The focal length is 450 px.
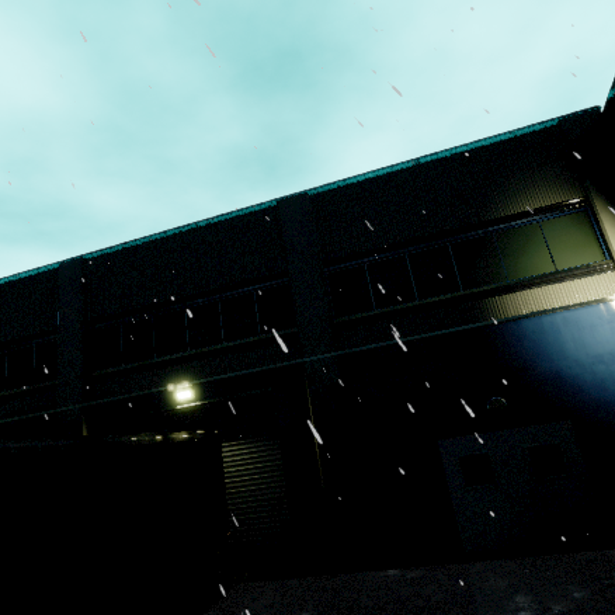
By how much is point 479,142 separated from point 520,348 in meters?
5.74

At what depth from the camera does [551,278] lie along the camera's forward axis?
11.4 metres

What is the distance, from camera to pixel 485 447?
10989mm

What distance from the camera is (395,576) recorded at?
9991 mm

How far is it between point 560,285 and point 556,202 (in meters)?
2.24

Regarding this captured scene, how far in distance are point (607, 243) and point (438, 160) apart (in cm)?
475

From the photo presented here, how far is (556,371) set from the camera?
430 inches

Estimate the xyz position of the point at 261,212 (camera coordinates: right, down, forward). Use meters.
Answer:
(-1.43, -2.99, 13.92)

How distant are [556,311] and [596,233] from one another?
2.35 metres

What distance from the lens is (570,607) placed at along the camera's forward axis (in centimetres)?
725

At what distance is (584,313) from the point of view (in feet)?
36.3

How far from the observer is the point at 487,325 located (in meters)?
11.4

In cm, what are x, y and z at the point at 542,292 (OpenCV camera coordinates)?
(585, -40, 1140)

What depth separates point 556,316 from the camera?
11.2m

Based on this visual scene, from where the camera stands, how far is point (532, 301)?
11405 mm

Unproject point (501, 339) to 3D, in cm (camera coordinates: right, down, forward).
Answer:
(483, 76, 1138)

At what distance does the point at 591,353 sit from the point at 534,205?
3978 mm
